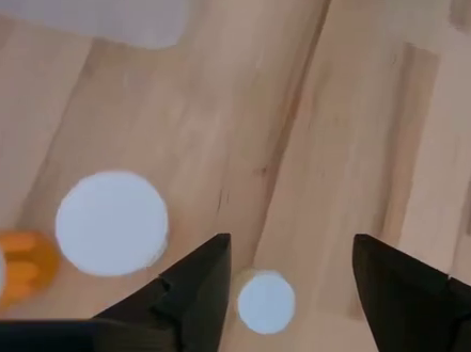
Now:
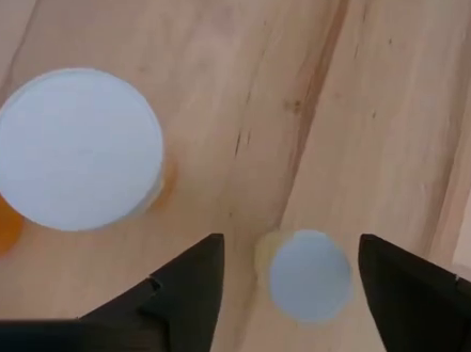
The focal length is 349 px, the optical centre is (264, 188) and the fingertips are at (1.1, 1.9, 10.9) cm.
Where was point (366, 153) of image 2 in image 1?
[318, 207]
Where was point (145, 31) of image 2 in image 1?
[148, 120]
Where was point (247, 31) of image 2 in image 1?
[225, 117]
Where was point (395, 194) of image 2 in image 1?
[341, 239]
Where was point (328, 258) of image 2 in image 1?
[279, 292]
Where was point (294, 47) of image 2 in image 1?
[260, 127]
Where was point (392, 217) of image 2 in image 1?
[340, 256]
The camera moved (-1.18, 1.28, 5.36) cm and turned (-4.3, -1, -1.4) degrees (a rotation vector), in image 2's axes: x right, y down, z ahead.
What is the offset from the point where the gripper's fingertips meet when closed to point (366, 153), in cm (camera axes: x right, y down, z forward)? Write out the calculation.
Match in image 1: (318, 207)
Lens distortion: small
Without the rotation = (318, 207) rotated by (4.3, 1, 1.4) degrees = (324, 182)
Parallax in x = 324 − 366 = -42 px
Pixels from centre = 324 − 264 = 60 px
Depth = (focal length × move right − pixels from centre × move ahead) ÷ parallax = (349 × (-1.18) − 60 × 5.36) ÷ (-42) = (-411.82 − 321.6) ÷ (-42) = -733.42 ÷ (-42) = 17.5 cm
Right of the camera = (x − centre x) × depth ÷ focal length = (366 − 264) × 17.5 ÷ 349 = 5.1 cm
Down from the camera = (y − centre y) × depth ÷ focal length = (153 − 188) × 17.5 ÷ 349 = -1.8 cm
Offset = (right, down, depth) − fingertips = (5.1, -1.8, 17.5) − (1.1, 1.9, 10.9) = (4.0, -3.7, 6.6) cm
Between the fingers? no
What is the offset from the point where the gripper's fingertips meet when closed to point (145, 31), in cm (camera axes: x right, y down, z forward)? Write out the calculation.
Match in image 1: (148, 120)
Lens distortion: small
Without the rotation = (148, 120) rotated by (4.3, 1, 1.4) degrees = (155, 90)
Parallax in y = 90 − 31 = 59 px
Pixels from centre = 90 − 188 = -98 px
Depth = (focal length × move down − pixels from centre × move ahead) ÷ parallax = (349 × 1.28 − (-98) × 5.36) ÷ 59 = (446.72 − (-525.28)) ÷ 59 = 972 ÷ 59 = 16.5 cm
Right of the camera = (x − centre x) × depth ÷ focal length = (145 − 264) × 16.5 ÷ 349 = -5.6 cm
Down from the camera = (y − centre y) × depth ÷ focal length = (31 − 188) × 16.5 ÷ 349 = -7.4 cm
Offset = (right, down, depth) − fingertips = (-5.6, -7.4, 16.5) − (1.1, 1.9, 10.9) = (-6.7, -9.3, 5.6) cm
Between the fingers? no
